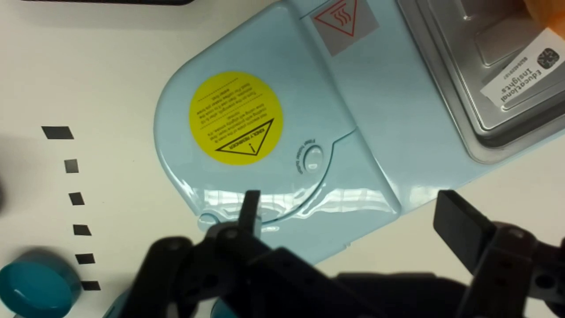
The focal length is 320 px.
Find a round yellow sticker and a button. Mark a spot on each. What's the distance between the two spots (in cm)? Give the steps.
Round yellow sticker: pixel (234, 111), depth ≈ 21.8 cm
Button: pixel (314, 155), depth ≈ 22.4 cm
Gap in the image plane ≈ 6.2 cm
Depth gap = 22.4 - 21.8 = 0.6 cm
Straight-line distance = sqrt(gap in the image plane^2 + depth gap^2) = sqrt(6.2^2 + 0.6^2) = 6.2 cm
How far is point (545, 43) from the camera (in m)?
0.173
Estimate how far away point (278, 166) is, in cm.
22.7
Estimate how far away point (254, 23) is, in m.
0.202
